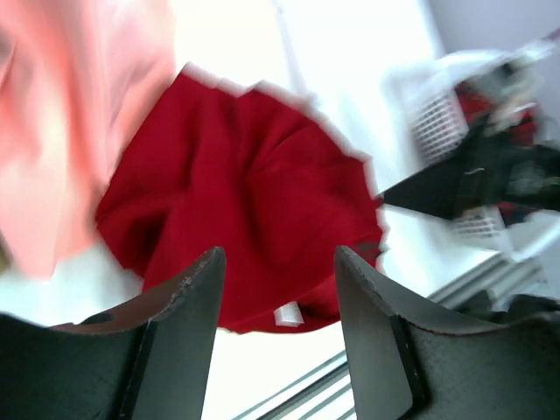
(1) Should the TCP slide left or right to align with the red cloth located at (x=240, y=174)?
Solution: Left, I think.
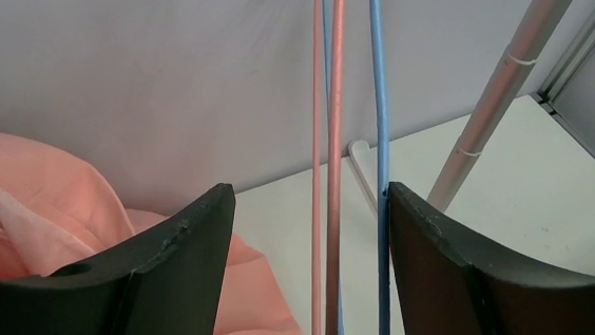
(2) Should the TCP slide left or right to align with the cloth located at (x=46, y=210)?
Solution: Left, I think.
